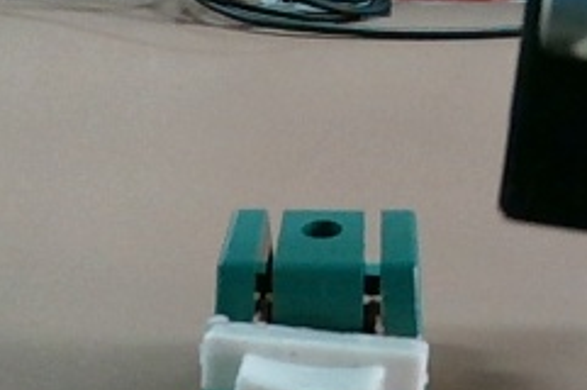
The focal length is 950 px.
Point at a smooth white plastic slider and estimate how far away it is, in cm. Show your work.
Pixel: (276, 366)
Endpoints: (201, 360), (424, 384)
Span in pixels = √((424 − 201)² + (384 − 360)²) = 224 px
Actual span ≈ 3.7 cm
Distance = focal length × actual span ÷ span in pixels = 950 × 3.7 ÷ 224 = 15.7 cm
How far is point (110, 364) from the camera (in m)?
0.241
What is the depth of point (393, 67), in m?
0.469
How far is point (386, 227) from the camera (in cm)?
20.3
